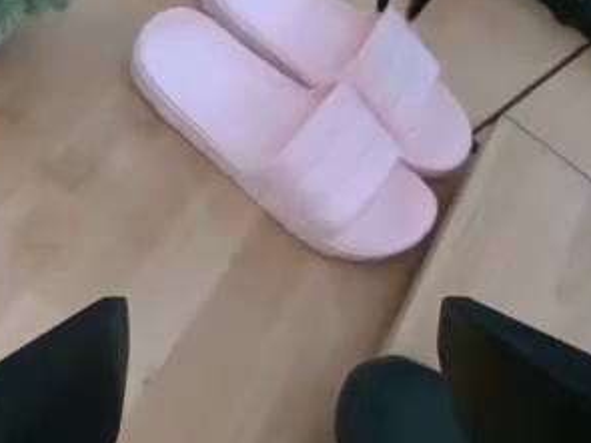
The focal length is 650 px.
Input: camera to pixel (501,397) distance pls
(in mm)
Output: 90
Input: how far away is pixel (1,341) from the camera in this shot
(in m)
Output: 0.367
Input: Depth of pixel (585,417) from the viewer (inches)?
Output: 2.9
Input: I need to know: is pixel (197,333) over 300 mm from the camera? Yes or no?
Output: yes
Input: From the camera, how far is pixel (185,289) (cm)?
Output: 42.6
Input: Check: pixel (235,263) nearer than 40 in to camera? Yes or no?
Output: yes
